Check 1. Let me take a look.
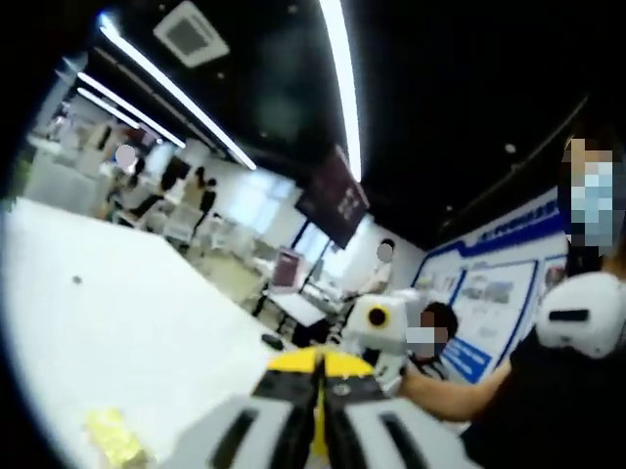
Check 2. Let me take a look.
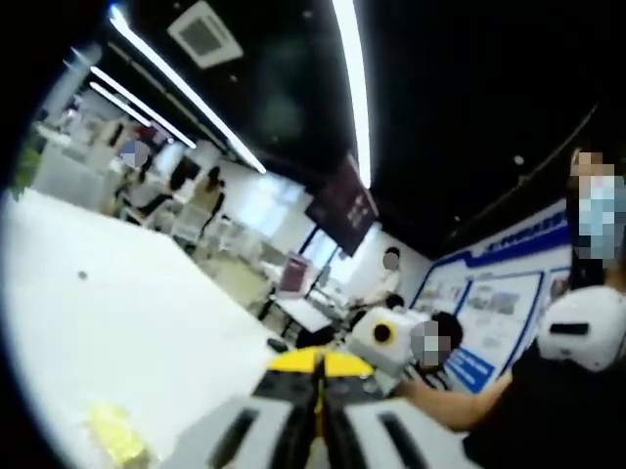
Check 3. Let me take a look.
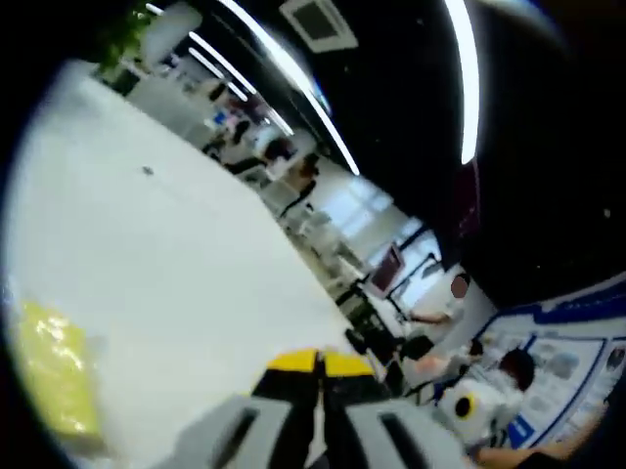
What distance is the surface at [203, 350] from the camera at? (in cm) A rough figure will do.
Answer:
Approximately 19 centimetres.
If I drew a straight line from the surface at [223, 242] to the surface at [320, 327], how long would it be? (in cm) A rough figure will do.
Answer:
Approximately 31 centimetres.
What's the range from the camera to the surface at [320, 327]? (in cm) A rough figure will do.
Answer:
Approximately 49 centimetres.
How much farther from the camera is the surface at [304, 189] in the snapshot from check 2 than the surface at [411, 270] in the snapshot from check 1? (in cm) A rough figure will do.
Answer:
92 centimetres.
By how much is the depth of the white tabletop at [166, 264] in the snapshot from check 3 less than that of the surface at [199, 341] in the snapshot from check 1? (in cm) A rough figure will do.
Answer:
23 centimetres.
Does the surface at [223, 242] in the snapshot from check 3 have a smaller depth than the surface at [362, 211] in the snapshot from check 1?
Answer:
Yes.
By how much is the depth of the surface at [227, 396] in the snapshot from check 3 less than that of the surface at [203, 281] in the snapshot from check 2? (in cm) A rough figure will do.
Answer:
68 centimetres.
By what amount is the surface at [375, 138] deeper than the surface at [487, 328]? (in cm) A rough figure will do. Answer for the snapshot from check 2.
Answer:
Approximately 115 centimetres.
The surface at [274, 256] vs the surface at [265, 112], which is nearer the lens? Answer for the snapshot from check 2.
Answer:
The surface at [265, 112].
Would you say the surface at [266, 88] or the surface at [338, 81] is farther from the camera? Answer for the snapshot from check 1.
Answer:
The surface at [266, 88].
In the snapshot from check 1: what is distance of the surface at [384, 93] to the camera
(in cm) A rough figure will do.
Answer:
Approximately 161 centimetres.
